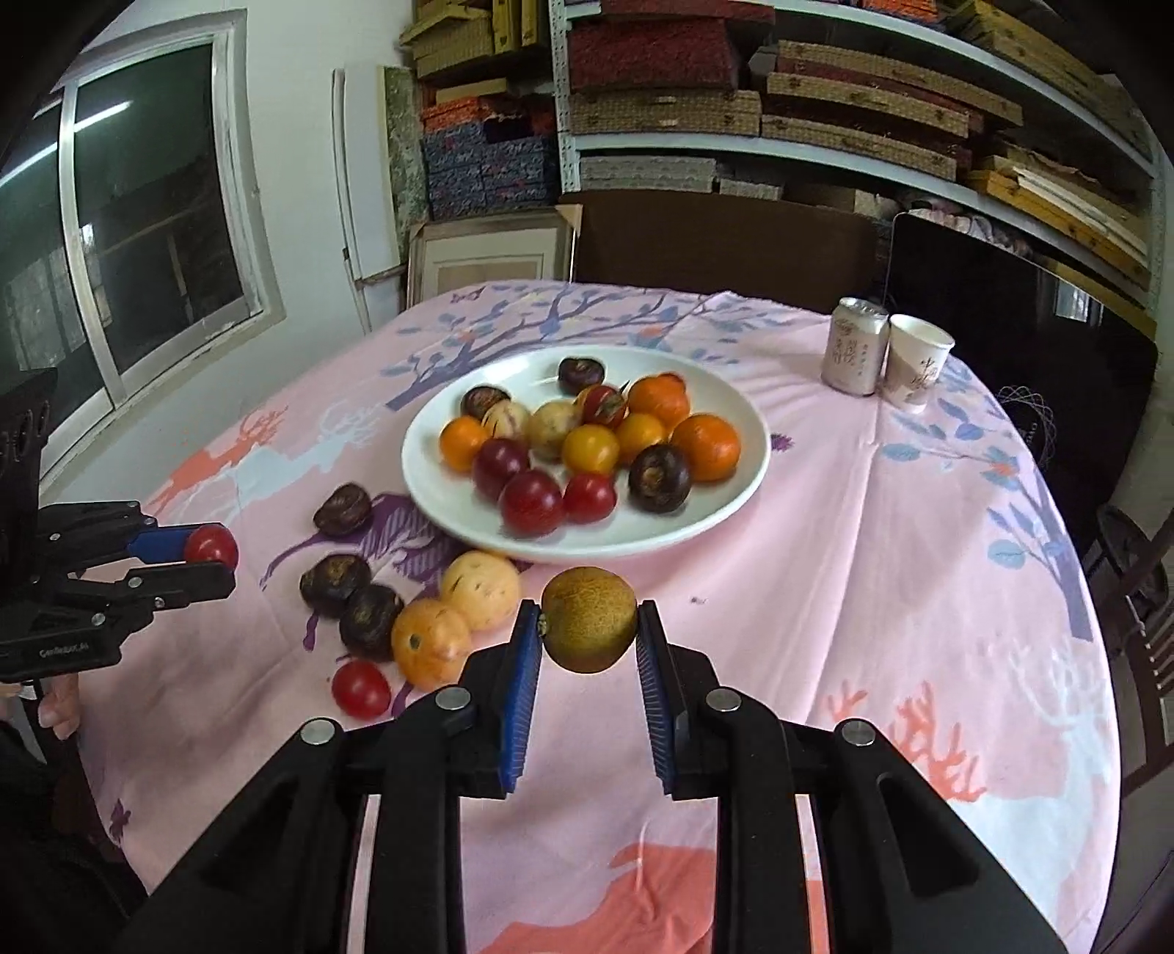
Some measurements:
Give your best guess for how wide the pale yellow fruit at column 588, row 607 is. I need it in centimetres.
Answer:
Around 2 centimetres, I'd say.
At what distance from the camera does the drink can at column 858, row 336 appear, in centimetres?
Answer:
Roughly 36 centimetres from the viewpoint.
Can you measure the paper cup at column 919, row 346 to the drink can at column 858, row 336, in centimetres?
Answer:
The distance is about 6 centimetres.
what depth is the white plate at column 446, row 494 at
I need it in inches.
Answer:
The camera is 11 inches from the white plate at column 446, row 494.
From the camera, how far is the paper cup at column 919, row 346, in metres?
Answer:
Depth: 0.33 metres.
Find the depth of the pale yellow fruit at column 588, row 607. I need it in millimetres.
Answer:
Roughly 110 millimetres from the viewpoint.
